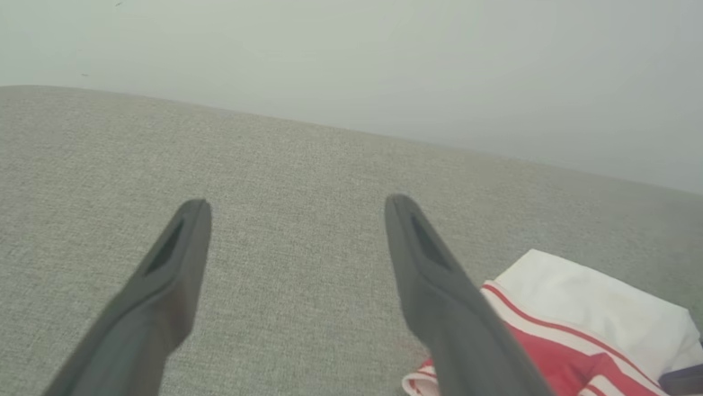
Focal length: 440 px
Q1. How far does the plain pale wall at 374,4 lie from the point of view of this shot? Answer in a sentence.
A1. The estimated depth of the plain pale wall at 374,4 from the camera is 21.7 inches.

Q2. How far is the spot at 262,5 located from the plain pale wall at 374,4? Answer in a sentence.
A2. The vector from the spot at 262,5 to the plain pale wall at 374,4 has a length of 5.6 inches.

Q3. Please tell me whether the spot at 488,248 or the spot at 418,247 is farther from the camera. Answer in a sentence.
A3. Between the spot at 488,248 and the spot at 418,247, the object deeper in the scene is the spot at 488,248.

